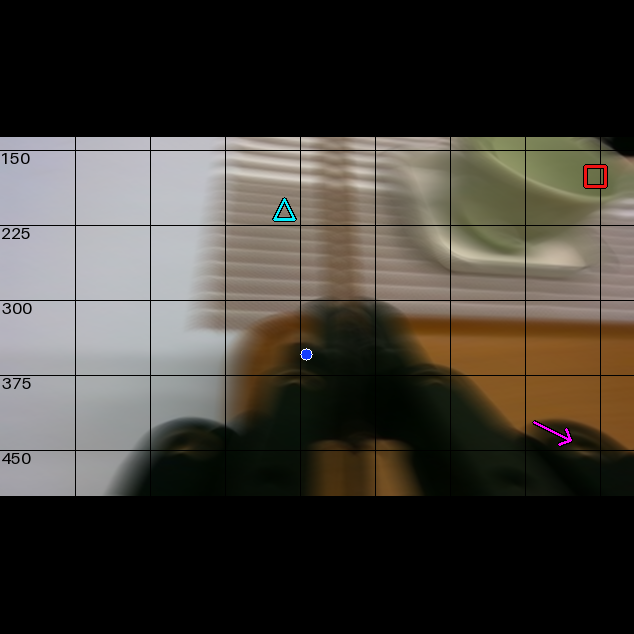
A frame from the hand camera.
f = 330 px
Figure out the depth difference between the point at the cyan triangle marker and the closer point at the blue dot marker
158 mm
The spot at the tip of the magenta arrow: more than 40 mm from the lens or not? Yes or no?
yes
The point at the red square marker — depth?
241 mm
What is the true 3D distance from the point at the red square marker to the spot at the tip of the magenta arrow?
276 mm
